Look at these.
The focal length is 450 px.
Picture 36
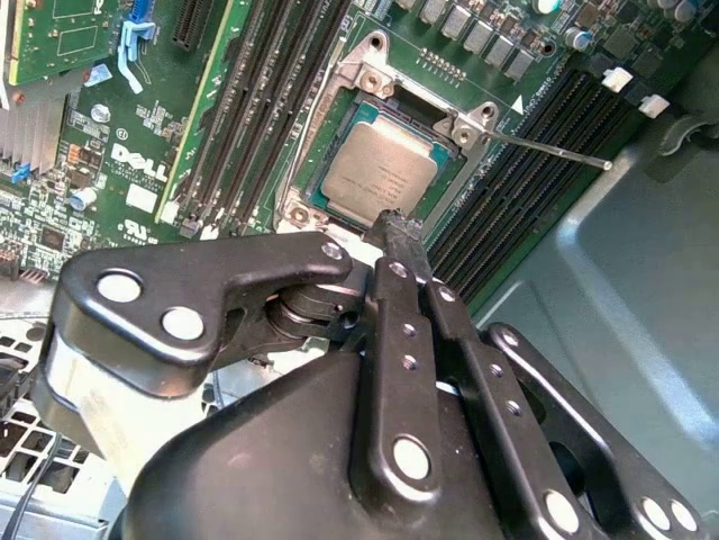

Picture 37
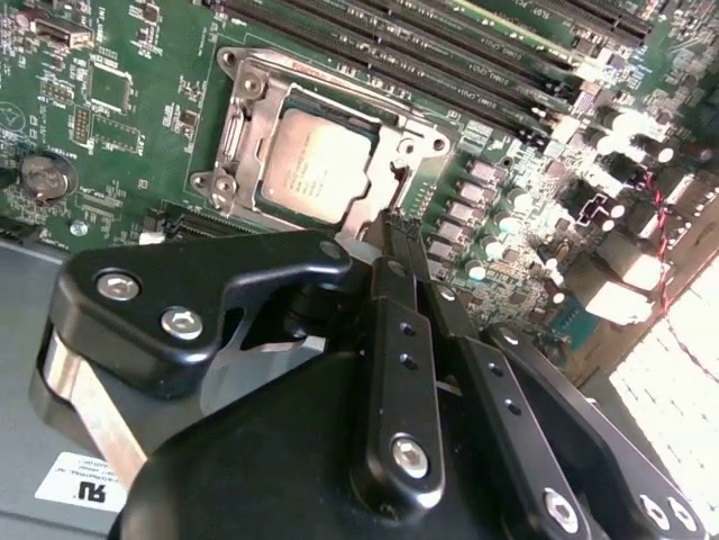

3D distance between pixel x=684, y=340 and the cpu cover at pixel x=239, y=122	8.1 in
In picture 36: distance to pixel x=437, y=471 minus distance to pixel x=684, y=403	-2.7 in
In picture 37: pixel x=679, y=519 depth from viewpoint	3.1 in
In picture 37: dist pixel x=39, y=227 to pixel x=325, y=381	8.3 in
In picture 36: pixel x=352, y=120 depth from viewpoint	7.4 in
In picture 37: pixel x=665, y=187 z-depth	7.6 in
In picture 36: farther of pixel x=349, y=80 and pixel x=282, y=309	pixel x=349, y=80
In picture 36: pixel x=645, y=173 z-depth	7.4 in
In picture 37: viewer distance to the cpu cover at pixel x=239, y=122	7.3 in
